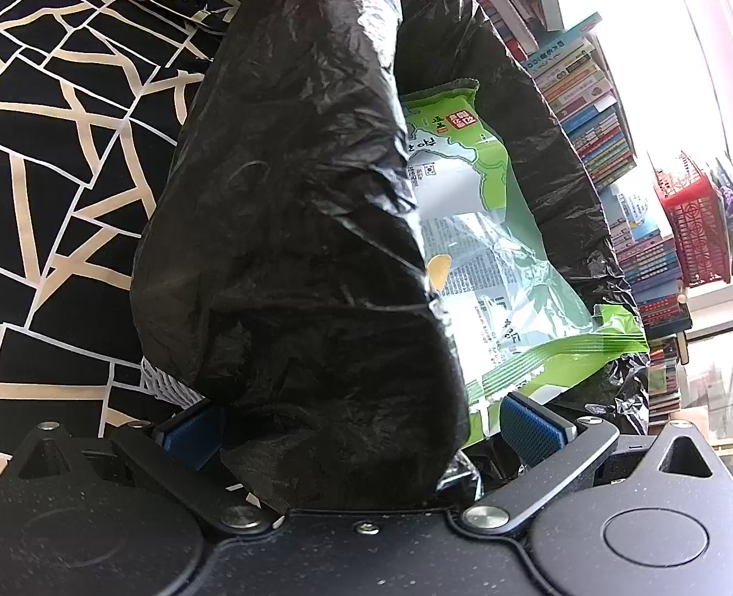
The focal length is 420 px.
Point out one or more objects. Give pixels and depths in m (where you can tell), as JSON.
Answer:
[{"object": "green snack packet", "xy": [487, 256]}, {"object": "red basket", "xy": [696, 234], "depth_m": 0.477}, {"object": "black trash bag", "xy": [286, 234]}]

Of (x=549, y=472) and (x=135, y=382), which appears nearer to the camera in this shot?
(x=549, y=472)

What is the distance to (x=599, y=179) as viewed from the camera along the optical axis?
480 mm

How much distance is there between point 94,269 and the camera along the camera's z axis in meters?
0.219

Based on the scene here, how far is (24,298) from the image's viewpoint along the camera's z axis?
17.9 cm

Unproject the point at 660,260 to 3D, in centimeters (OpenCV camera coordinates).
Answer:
(43.6, -5.5, 50.5)

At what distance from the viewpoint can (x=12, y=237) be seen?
0.177m

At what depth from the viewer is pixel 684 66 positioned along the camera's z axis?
1.351 ft

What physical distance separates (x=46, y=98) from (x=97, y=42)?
0.076 metres

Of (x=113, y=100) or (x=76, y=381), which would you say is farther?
(x=113, y=100)

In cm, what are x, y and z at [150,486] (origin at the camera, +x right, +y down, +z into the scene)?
(-4.3, 3.7, 6.8)

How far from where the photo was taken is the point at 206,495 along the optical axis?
2.53 inches

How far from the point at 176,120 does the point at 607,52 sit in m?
0.474

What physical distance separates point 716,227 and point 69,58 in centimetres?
78.4

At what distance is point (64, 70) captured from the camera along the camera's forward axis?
21.1 centimetres

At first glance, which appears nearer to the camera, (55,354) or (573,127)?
(55,354)

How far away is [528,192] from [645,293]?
44.4cm

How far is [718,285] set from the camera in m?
0.670
